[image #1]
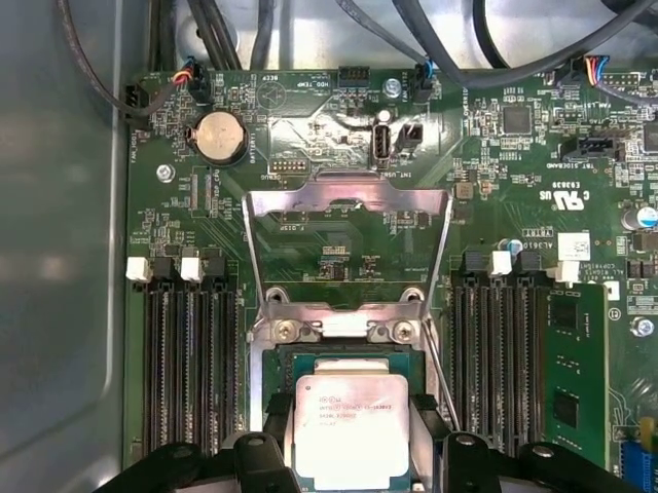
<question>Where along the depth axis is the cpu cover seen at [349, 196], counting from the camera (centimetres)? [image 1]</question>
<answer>Close to 17cm.</answer>
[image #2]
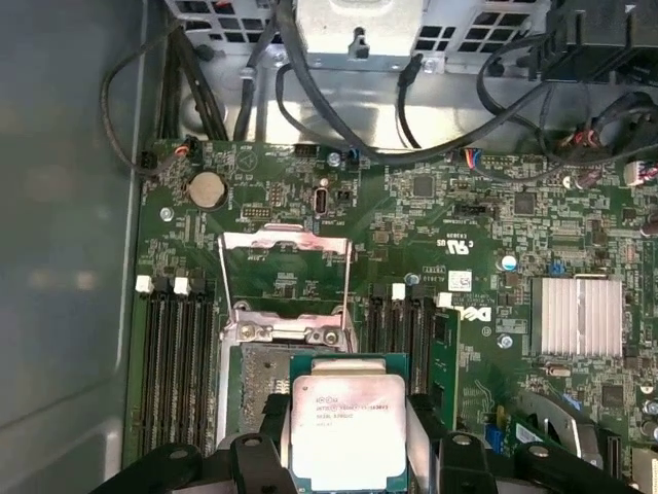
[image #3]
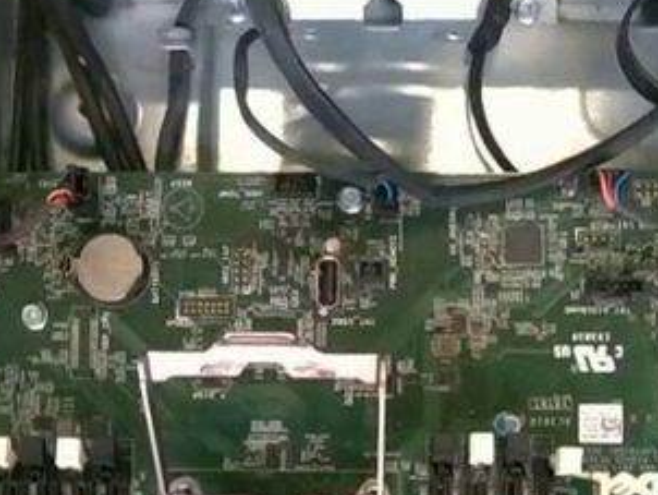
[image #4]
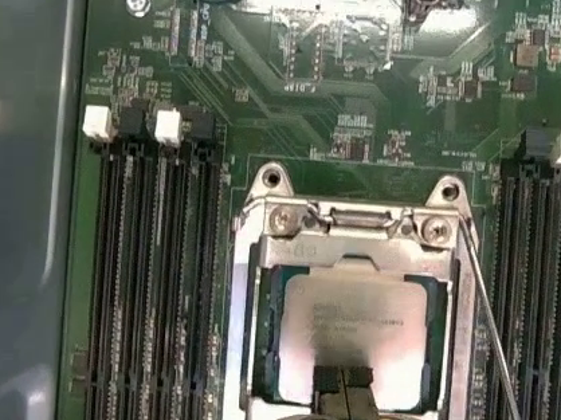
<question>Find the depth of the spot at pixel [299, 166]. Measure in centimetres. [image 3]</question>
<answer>The depth is 28cm.</answer>
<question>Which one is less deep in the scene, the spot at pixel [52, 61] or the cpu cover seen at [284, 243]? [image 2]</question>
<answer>The spot at pixel [52, 61] is in front.</answer>
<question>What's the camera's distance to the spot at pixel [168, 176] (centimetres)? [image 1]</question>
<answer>17cm from the camera.</answer>
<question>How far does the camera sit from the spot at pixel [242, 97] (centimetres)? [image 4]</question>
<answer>17cm from the camera.</answer>
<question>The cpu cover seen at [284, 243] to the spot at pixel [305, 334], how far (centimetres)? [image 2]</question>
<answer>Around 5cm, point to point.</answer>
